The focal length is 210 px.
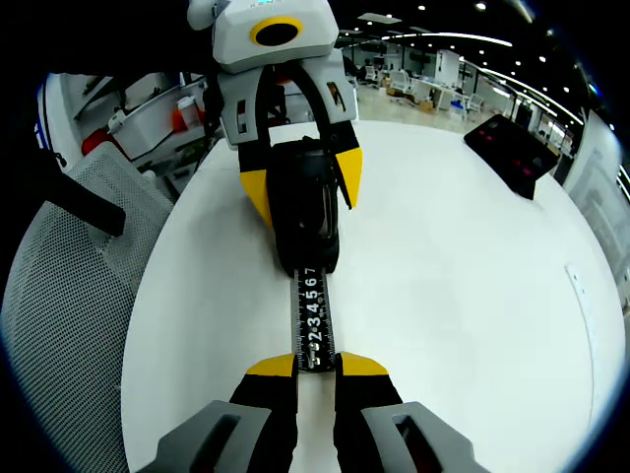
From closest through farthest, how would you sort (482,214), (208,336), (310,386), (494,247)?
(310,386)
(208,336)
(494,247)
(482,214)

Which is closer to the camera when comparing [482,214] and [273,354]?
[273,354]

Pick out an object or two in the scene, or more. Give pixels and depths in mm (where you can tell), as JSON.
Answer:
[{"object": "black tape measure case", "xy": [304, 205], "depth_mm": 131}, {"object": "mesh office chair", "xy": [58, 295]}]

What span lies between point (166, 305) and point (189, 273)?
0.040 m

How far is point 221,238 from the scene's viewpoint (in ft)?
0.659

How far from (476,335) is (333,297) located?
12.5cm

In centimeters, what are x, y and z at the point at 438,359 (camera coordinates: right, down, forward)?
(8.7, 7.7, 11.6)

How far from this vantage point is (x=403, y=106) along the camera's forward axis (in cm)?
290.1

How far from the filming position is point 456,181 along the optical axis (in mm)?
241

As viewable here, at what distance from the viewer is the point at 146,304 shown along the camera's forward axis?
0.154 meters

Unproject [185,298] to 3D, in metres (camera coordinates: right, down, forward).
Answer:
(-0.119, 0.043, 0.159)

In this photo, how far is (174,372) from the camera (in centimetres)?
11.5

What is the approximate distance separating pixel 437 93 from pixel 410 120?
152.0cm

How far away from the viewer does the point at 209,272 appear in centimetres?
17.5

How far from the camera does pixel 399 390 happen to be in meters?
0.107

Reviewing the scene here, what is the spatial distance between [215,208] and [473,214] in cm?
32.3

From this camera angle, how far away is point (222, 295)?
0.525 feet

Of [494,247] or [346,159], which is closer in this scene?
[346,159]
